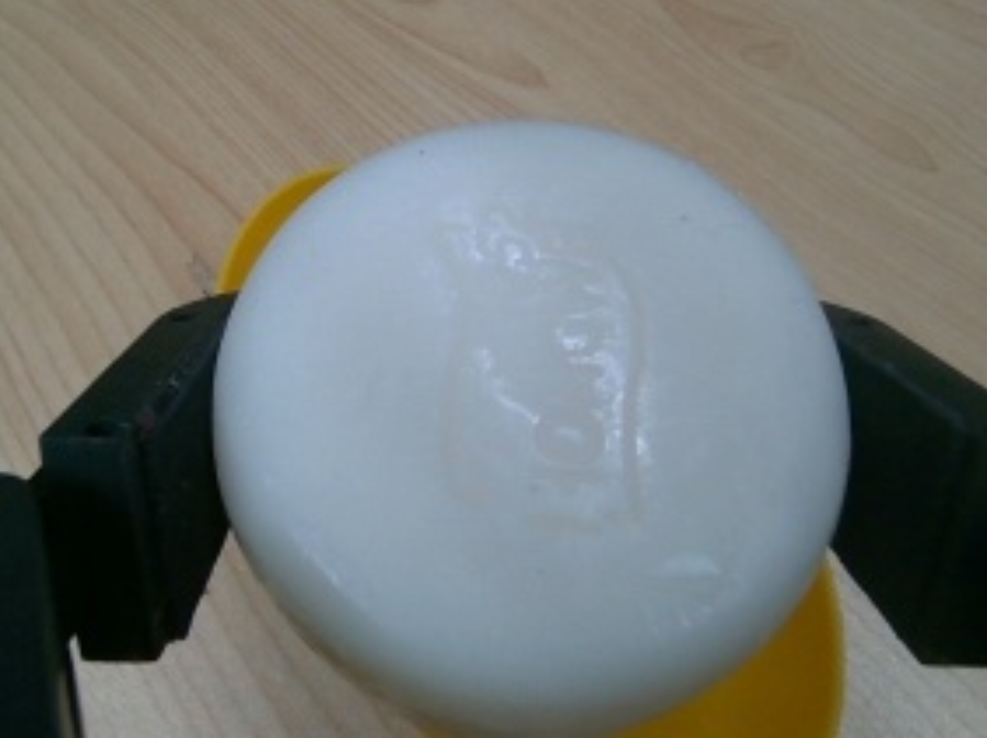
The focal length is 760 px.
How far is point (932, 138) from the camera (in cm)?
21.4
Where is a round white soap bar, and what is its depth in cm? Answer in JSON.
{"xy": [533, 424], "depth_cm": 7.1}
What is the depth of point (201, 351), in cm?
8.4
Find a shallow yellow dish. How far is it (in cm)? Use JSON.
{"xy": [778, 697], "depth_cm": 11.1}
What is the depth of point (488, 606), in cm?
6.6
